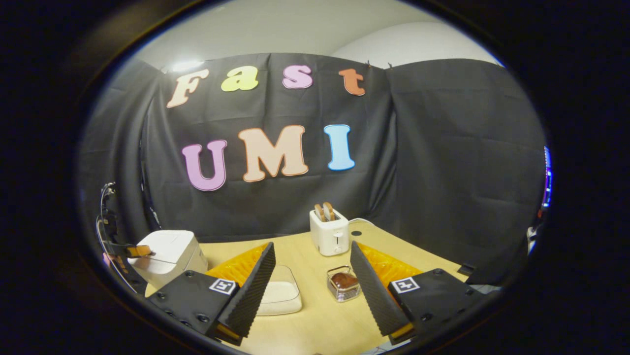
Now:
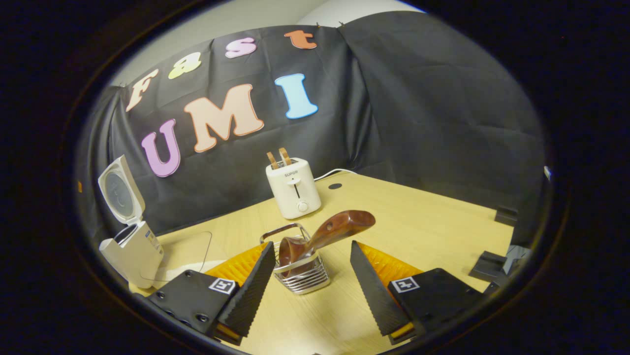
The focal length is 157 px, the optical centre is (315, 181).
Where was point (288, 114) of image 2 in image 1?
[330, 165]
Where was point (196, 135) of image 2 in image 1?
[247, 165]
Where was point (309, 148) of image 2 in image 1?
[341, 198]
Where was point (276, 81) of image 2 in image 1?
[325, 128]
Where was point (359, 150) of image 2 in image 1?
[377, 203]
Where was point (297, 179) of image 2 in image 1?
[340, 233]
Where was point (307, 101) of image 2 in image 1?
[347, 156]
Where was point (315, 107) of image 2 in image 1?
[353, 163]
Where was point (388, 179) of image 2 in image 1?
[393, 227]
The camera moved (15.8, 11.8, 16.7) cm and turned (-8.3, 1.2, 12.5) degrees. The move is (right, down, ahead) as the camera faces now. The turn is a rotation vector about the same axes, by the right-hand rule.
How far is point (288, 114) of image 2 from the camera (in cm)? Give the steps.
Match in image 1: (330, 165)
Lens distortion: too large to triangulate
Depth by eye ≈ 67.8 cm
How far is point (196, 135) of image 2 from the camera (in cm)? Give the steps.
Match in image 1: (247, 165)
Lens distortion: too large to triangulate
Depth by eye ≈ 54.3 cm
